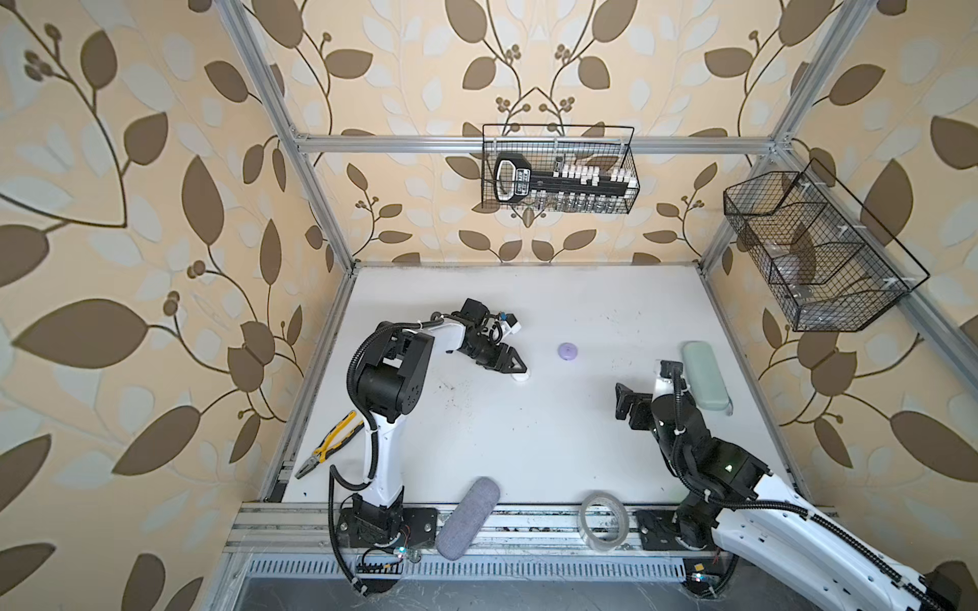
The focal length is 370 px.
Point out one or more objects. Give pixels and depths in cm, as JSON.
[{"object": "purple earbud charging case", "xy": [567, 351], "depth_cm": 100.0}, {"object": "grey fabric glasses case", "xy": [478, 502], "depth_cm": 75.2}, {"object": "clear tape roll", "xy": [594, 543], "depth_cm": 70.9}]
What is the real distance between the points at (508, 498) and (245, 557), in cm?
52.1
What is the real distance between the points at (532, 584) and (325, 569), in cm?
39.5
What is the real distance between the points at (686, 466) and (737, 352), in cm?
64.0
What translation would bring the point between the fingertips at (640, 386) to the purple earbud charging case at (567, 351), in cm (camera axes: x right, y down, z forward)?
-11.7, -4.6, 20.9
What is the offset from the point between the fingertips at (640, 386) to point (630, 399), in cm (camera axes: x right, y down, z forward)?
-4.8, 0.6, -8.5
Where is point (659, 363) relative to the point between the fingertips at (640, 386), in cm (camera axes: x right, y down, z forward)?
0.1, -6.4, -9.9
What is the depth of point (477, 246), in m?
1.211
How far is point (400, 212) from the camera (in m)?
1.107
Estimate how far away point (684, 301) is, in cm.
113.4
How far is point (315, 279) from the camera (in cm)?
106.5
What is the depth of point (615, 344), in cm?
104.1
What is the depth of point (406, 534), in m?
0.737
